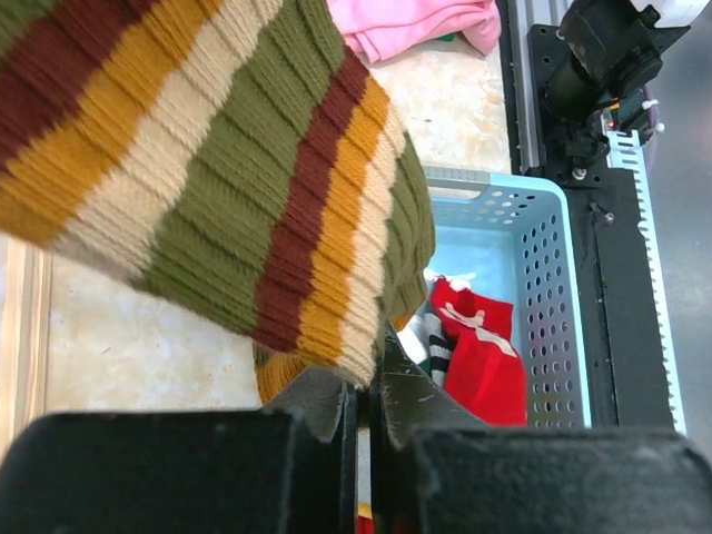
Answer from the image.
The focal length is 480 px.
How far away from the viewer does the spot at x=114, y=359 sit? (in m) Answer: That's 0.389 m.
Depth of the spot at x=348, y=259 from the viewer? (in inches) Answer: Somewhere near 3.8 in.
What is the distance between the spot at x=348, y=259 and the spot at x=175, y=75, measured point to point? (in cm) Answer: My estimate is 4.4 cm.
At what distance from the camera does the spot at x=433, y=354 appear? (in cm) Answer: The depth is 34.9 cm.
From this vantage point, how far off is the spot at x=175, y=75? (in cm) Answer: 7.0 cm.
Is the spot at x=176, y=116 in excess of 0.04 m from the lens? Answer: Yes.
